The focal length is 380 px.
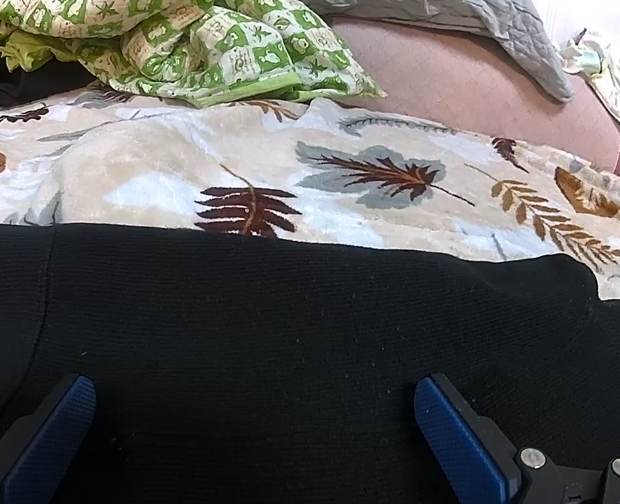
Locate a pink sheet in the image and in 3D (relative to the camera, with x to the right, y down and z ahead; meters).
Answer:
(470, 86), at (0.277, -0.276, 0.552)

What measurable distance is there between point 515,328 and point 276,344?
3.84 inches

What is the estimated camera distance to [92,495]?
0.07 metres

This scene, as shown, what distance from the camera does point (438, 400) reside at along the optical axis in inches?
3.81

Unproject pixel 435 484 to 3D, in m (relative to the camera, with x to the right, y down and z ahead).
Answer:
(0.039, 0.067, 0.092)

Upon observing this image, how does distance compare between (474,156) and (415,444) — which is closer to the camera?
(415,444)

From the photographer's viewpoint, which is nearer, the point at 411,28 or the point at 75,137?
the point at 75,137

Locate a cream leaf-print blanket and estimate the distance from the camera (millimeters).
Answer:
(164, 173), 206 millimeters

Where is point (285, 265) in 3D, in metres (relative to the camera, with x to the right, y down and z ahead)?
(-0.009, 0.005, 0.138)

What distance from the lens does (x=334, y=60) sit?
1.483ft

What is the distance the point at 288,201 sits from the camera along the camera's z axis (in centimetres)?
23.5

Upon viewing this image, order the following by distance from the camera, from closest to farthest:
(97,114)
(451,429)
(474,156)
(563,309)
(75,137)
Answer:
(451,429)
(563,309)
(75,137)
(97,114)
(474,156)

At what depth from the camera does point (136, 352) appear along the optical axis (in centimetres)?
10.6

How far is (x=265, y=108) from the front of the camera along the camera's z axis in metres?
0.39

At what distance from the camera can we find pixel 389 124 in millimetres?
445

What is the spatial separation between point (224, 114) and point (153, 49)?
0.19m

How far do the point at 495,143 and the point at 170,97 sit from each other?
1.447ft

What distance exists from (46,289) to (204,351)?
2.48 inches

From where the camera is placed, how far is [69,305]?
0.11 metres
